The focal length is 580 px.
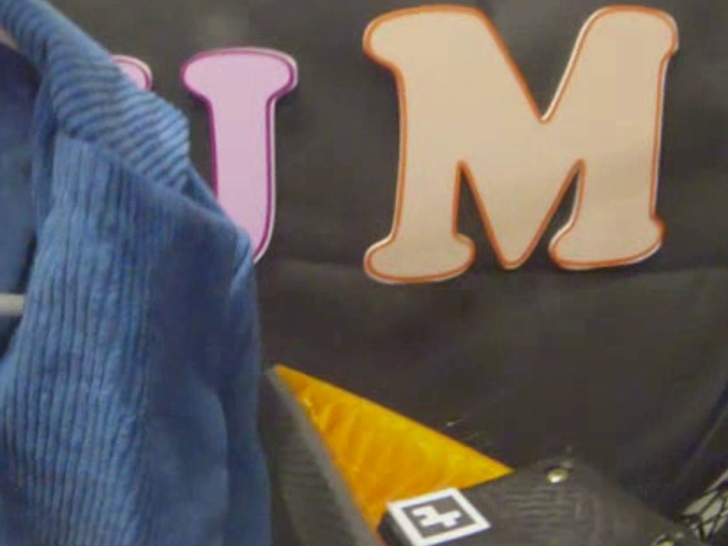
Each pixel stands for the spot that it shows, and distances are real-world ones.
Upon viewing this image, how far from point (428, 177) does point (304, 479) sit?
47.0cm

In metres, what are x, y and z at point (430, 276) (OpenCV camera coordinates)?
(0.071, 0.006, 0.595)

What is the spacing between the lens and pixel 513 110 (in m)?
0.53

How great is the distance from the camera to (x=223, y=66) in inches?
20.53

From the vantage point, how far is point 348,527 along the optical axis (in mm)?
90

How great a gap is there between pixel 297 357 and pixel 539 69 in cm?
42.6

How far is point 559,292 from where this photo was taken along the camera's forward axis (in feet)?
2.00

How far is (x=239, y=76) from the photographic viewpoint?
1.720ft

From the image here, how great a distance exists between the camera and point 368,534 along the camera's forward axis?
0.289 ft

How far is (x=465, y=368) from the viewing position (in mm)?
635

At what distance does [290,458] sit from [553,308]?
0.54 m

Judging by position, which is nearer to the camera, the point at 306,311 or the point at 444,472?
the point at 444,472

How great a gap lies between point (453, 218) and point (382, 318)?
0.14 meters

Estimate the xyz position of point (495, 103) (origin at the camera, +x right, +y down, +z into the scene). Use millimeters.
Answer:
(140, -173, 527)

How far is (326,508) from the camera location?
101 mm

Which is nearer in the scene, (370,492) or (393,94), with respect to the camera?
(370,492)

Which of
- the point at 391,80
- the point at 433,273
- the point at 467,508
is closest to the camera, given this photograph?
the point at 467,508

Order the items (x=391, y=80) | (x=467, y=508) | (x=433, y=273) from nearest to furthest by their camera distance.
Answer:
(x=467, y=508) → (x=391, y=80) → (x=433, y=273)

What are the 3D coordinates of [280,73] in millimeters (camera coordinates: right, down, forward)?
(-76, -222, 521)

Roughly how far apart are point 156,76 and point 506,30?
380mm

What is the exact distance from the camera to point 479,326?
0.62 metres

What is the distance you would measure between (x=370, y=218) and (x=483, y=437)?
0.34m

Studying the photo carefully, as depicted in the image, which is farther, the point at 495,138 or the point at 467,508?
the point at 495,138
